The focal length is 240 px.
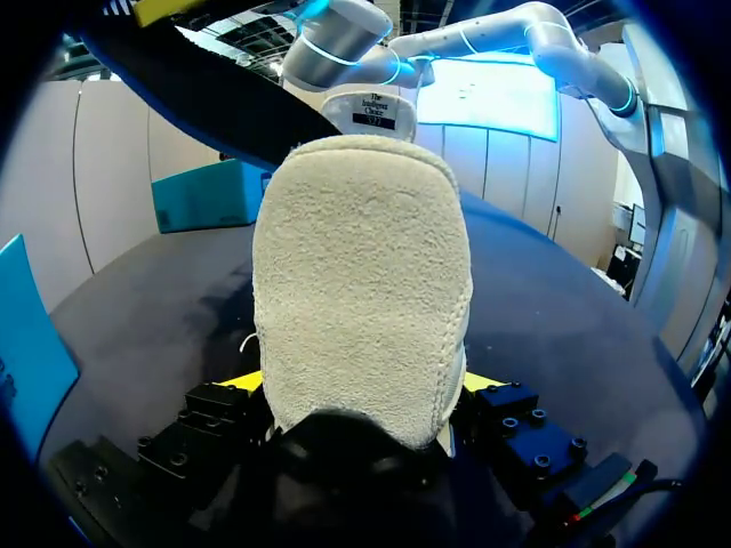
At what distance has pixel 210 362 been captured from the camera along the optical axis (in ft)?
0.456

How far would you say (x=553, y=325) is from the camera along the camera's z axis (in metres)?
0.170

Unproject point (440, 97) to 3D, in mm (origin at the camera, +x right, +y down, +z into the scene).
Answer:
(569, -1348, 1349)

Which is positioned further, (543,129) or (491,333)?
(543,129)

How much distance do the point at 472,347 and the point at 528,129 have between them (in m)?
1.742

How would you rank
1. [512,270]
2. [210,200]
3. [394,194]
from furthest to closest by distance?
[210,200]
[512,270]
[394,194]

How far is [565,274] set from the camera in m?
0.261

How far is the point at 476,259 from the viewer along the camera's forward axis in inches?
11.60

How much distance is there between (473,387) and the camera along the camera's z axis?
0.245ft

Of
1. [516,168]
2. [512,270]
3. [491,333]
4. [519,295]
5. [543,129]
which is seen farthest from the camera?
[516,168]

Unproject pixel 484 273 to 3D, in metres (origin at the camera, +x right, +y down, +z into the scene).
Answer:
(0.144, -0.007, 0.261)

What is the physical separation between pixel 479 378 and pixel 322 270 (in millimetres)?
73

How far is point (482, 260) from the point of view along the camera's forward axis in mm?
292

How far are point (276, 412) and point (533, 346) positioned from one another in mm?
185

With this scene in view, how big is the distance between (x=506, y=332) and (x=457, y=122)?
178.6cm

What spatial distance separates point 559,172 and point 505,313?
8.062ft

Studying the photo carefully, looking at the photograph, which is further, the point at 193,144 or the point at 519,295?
the point at 193,144

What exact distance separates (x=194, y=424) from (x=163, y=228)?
633 millimetres

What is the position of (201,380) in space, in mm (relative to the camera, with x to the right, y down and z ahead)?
(-108, 67, 124)

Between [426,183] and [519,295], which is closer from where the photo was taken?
[426,183]

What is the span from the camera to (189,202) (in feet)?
1.371

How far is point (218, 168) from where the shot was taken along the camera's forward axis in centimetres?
38.1

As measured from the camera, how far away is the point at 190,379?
12.2 cm
